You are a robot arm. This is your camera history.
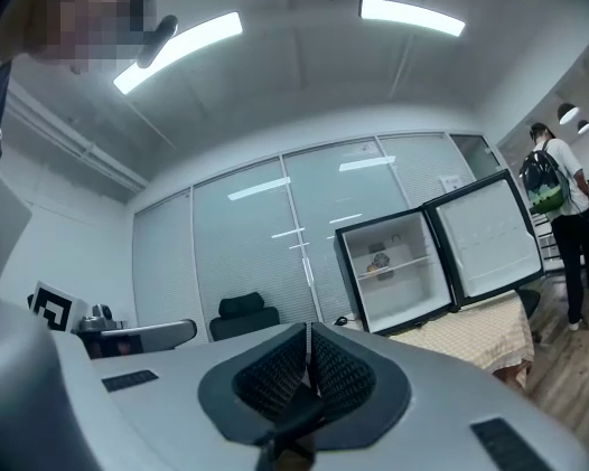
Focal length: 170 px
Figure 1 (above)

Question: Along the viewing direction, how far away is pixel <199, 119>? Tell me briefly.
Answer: Looks like 2.18 metres.

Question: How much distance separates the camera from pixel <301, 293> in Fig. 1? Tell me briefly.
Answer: 1.40 metres or so.

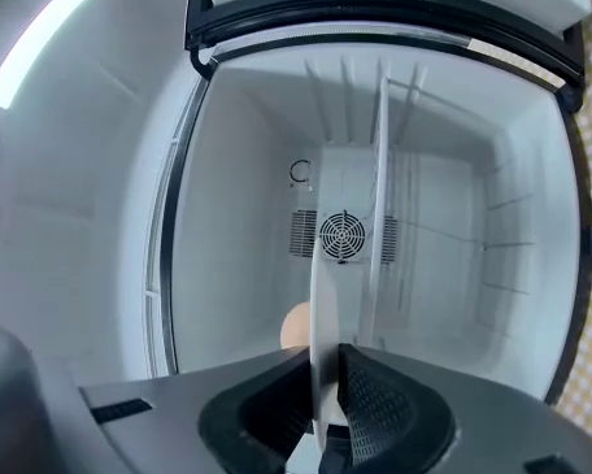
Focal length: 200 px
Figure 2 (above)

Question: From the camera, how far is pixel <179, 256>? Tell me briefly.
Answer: The depth is 0.20 metres.

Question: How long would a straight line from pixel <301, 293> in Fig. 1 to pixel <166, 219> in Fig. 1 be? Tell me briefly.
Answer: roughly 1.84 metres

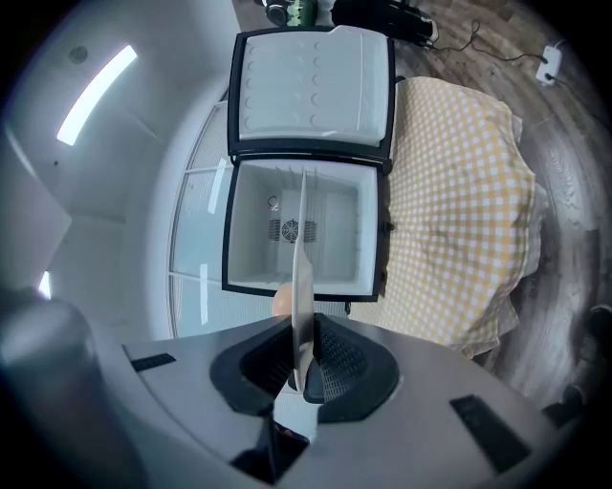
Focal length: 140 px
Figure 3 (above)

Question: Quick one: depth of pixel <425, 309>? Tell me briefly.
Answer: That's 0.22 metres.

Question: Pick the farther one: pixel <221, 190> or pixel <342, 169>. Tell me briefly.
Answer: Pixel <221, 190>.

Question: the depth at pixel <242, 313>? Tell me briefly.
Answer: About 1.14 metres.

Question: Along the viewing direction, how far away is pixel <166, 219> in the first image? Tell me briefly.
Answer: About 1.85 metres from the camera.

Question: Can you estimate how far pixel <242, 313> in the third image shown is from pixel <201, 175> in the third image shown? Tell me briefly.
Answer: Roughly 1.44 metres in a straight line.

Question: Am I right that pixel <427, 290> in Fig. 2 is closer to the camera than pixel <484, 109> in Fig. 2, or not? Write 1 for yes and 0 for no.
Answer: 0

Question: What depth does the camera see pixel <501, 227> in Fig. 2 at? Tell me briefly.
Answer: Maybe 0.20 metres.

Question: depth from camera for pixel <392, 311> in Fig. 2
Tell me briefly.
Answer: Roughly 0.32 metres from the viewpoint.

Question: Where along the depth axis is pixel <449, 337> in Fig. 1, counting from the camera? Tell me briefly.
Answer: 0.36 metres.

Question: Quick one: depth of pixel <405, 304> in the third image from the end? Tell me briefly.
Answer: About 0.71 metres from the camera.

